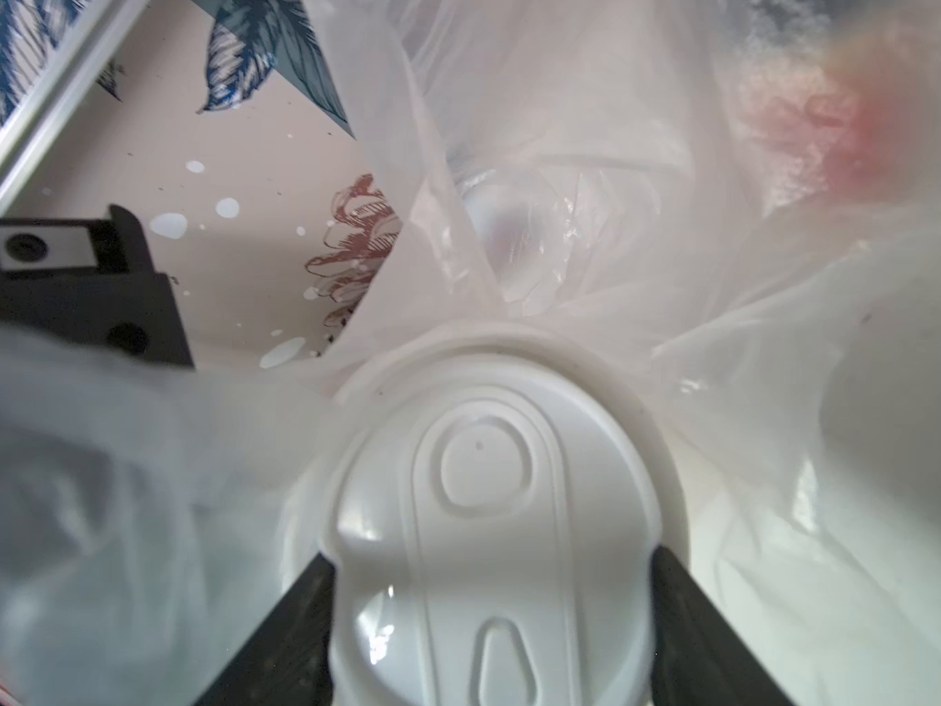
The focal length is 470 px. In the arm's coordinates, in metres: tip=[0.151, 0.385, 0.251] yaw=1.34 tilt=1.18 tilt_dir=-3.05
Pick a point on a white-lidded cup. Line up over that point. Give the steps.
White-lidded cup: at (494, 507)
Going straight down, the gripper lands at: (496, 572)
Error right in the picture ≈ 0.008 m
Error up in the picture ≈ 0.008 m
Picture right, in the arm's axes = (cos(yaw), sin(yaw)) = (cos(1.34), sin(1.34)) = (0.229, 0.973)
Picture up, in the arm's axes = (-sin(yaw), cos(yaw)) = (-0.973, 0.229)
Move = error right × picture right + error up × picture up = 0.008 × (0.229, 0.973) + 0.008 × (-0.973, 0.229) = (-0.006, 0.010) m
New position = tip + move = (0.151, 0.385) + (-0.006, 0.010) = (0.145, 0.395) m
Distance to move = √((-0.006)² + 0.010²) = 0.012 m
Already lined up (within 0.02 m)? 0.012 < 0.02, so yes
